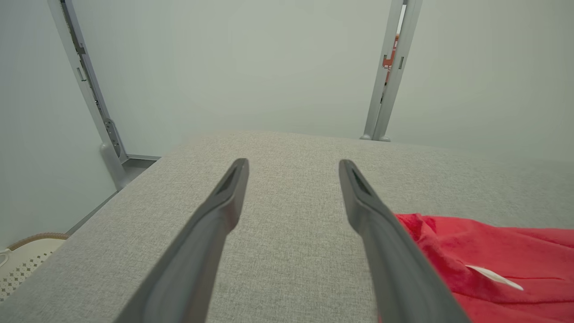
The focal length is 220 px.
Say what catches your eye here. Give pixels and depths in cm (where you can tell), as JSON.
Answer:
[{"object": "pale perforated basket", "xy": [23, 264]}, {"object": "garment", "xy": [493, 260], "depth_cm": 20.5}]

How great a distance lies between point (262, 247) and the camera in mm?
225

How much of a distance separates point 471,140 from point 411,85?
1.017ft

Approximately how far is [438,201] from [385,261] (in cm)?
28.0

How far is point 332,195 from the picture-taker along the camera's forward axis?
289 millimetres

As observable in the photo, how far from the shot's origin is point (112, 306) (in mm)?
177

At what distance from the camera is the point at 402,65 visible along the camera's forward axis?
2.142 feet

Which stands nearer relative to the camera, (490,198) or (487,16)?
(490,198)

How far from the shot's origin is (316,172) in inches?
13.15

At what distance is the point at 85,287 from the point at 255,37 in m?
0.672

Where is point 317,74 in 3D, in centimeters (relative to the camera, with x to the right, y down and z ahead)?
(9.3, -25.0, 69.4)

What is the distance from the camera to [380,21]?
1.982 feet

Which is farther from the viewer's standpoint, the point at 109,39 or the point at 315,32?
the point at 109,39

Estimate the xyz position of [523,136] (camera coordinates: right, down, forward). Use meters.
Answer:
(0.805, -0.057, 0.715)

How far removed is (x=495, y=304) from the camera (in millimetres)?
168

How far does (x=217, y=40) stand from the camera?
671 millimetres

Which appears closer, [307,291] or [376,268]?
[376,268]

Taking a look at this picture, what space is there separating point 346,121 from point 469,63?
387 mm
